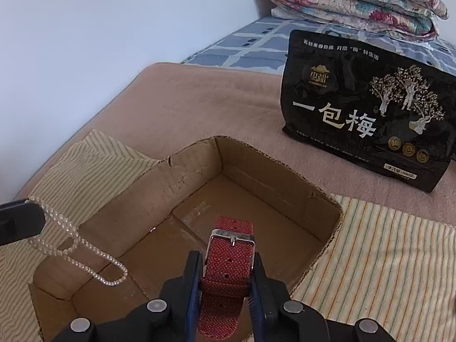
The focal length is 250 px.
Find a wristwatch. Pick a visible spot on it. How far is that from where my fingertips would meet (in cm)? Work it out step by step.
Where the fingertips would meet: at (222, 261), depth ≈ 12.9 cm
Wristwatch: at (229, 268), depth ≈ 9.9 cm
Forward = object depth − fingertip depth = 9.9 − 12.9 = -3.0 cm
Right of the fingertips ≈ 0.3 cm
Down from the fingertips ≈ -0.5 cm
Straight-line distance = √(forward² + right² + down²) = √((-3.0)² + 0.3² + (-0.5)²) = 3.1 cm
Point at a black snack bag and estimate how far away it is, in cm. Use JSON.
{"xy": [374, 113], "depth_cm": 24.9}
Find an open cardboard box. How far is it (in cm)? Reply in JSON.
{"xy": [259, 162], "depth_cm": 24.5}
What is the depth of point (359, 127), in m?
0.268
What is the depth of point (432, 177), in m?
0.226
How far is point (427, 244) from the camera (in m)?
0.204
